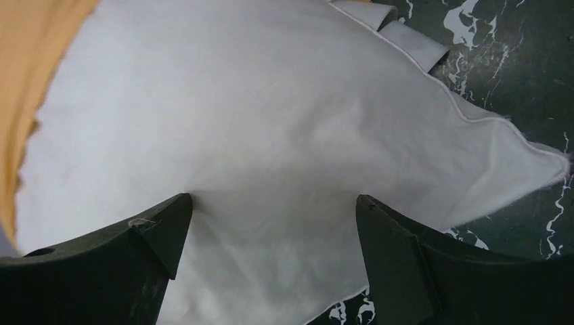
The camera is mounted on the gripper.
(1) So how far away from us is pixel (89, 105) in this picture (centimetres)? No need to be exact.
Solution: Roughly 19 centimetres.
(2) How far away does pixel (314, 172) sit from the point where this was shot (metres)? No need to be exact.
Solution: Roughly 0.16 metres.
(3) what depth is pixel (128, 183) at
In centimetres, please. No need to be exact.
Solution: Roughly 18 centimetres.
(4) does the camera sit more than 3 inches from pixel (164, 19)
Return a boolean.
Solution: True
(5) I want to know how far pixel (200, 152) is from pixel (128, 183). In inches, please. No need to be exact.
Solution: Roughly 2 inches.
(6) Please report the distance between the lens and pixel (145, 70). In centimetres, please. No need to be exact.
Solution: Roughly 17 centimetres.
